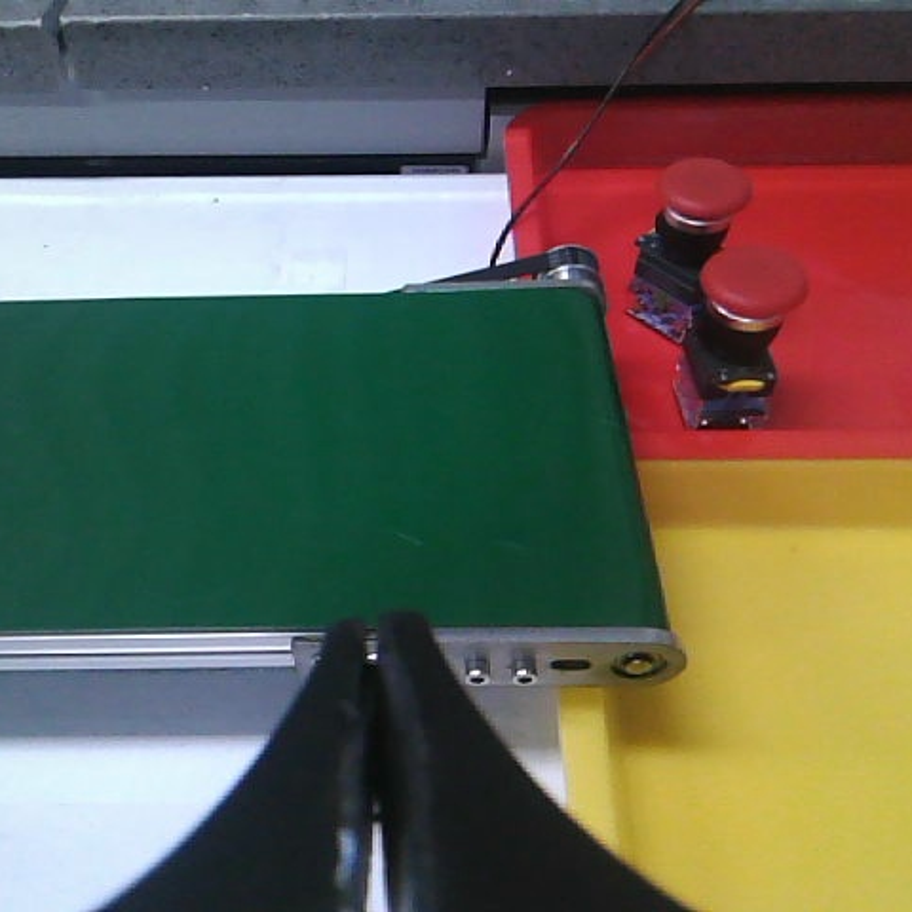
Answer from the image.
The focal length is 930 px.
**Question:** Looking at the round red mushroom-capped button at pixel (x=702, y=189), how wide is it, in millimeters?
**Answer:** It measures about 36mm.

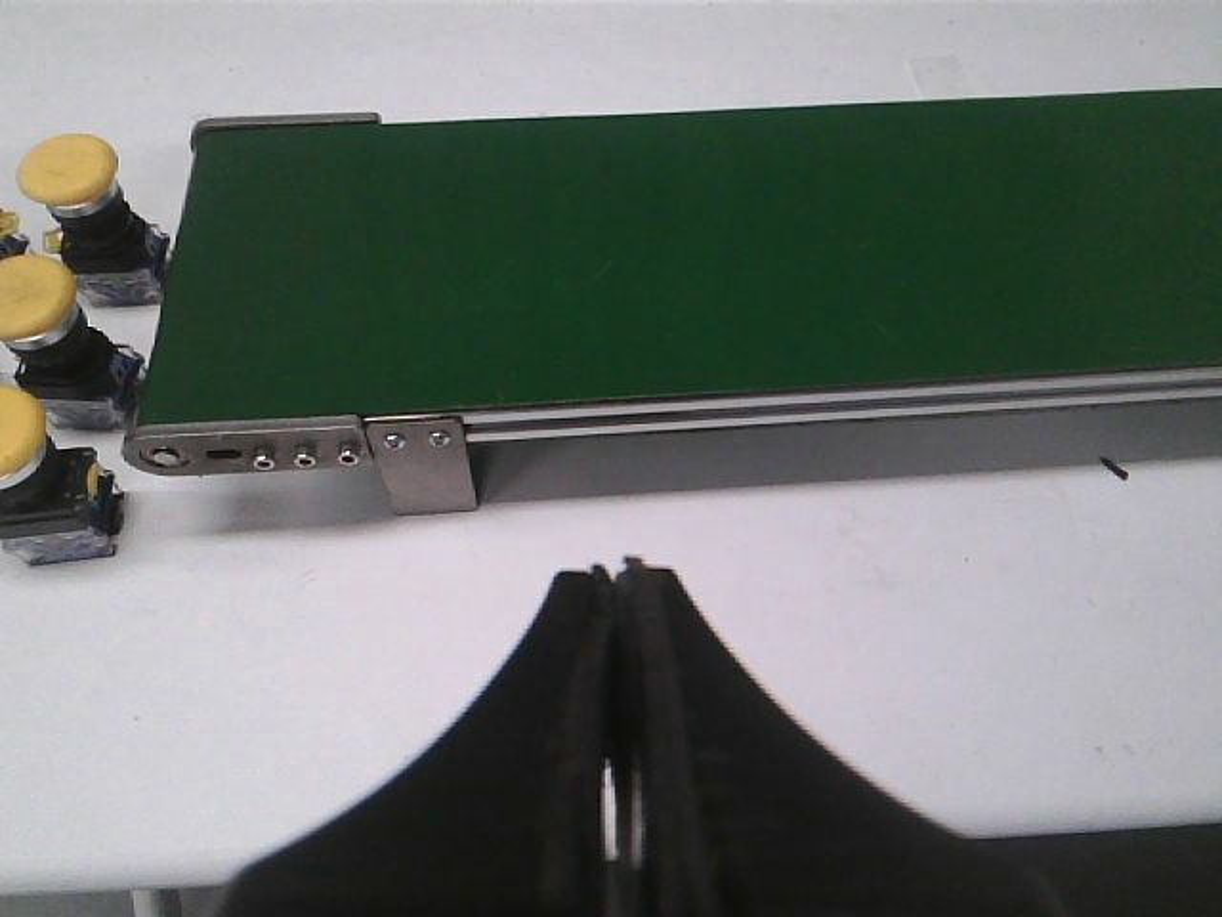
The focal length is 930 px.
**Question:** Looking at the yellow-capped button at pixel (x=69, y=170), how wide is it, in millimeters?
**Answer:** It measures about 37mm.

